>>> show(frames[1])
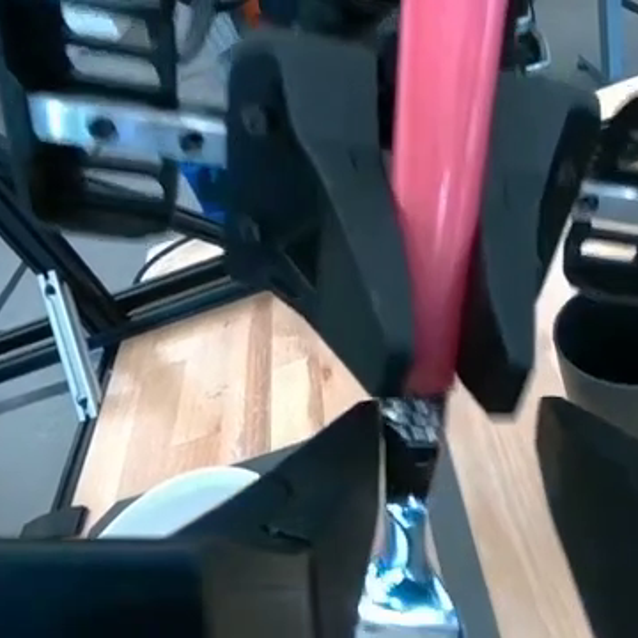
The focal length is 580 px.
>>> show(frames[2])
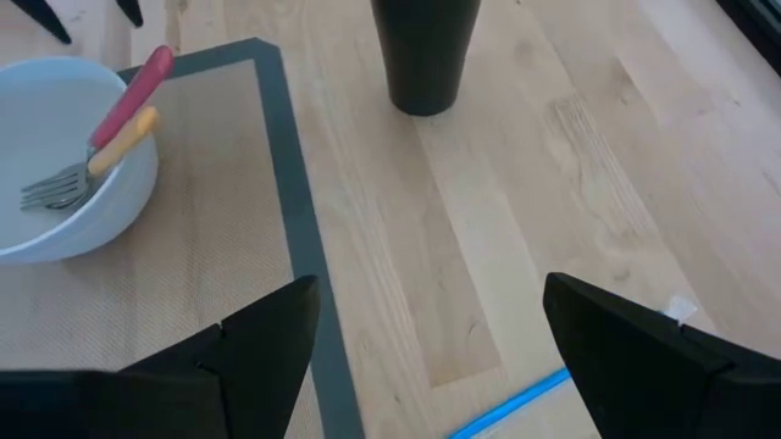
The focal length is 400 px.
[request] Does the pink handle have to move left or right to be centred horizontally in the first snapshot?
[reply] Left.
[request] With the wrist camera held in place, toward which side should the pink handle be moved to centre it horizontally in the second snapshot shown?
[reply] Right.
